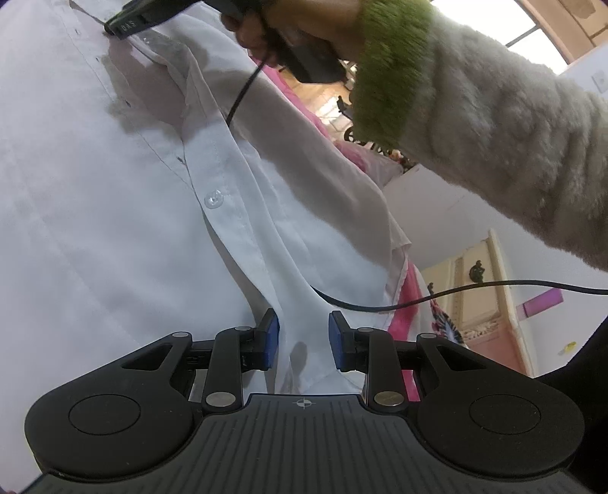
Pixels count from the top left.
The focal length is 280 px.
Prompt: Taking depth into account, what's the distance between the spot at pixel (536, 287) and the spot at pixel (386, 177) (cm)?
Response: 87.5 centimeters.

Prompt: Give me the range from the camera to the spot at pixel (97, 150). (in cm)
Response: 11.6 centimeters.

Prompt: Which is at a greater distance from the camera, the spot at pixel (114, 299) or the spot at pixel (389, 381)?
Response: The spot at pixel (114, 299).

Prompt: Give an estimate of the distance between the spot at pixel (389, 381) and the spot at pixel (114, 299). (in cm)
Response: 11.4 centimeters.

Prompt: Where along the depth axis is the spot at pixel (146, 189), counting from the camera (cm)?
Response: 13.8 centimeters.

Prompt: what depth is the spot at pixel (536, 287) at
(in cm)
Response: 81.0 centimeters.

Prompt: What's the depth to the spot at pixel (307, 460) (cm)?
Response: 4.1 centimeters.

